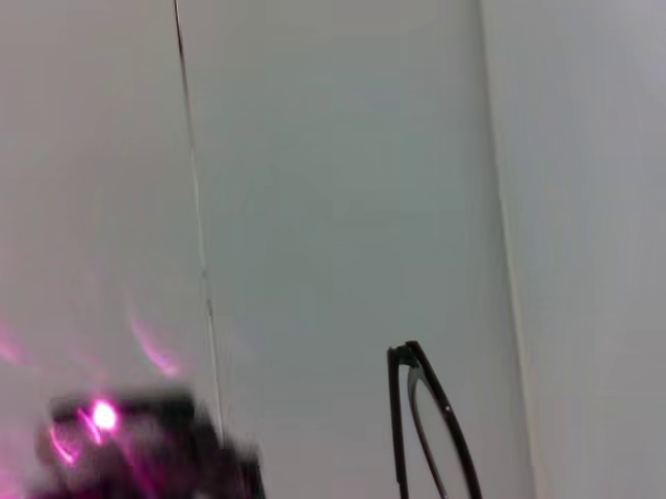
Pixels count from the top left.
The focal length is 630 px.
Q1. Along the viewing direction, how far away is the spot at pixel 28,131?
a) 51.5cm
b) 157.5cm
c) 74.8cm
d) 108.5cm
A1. c) 74.8cm

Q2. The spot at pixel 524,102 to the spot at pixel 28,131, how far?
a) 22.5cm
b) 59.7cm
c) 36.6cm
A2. b) 59.7cm

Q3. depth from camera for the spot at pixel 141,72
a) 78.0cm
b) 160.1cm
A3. a) 78.0cm

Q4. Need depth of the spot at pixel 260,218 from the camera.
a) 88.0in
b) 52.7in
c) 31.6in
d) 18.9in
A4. c) 31.6in

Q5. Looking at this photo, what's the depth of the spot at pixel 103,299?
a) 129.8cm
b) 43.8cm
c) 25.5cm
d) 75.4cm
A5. d) 75.4cm

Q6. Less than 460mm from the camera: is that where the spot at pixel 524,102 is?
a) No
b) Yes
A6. a) No

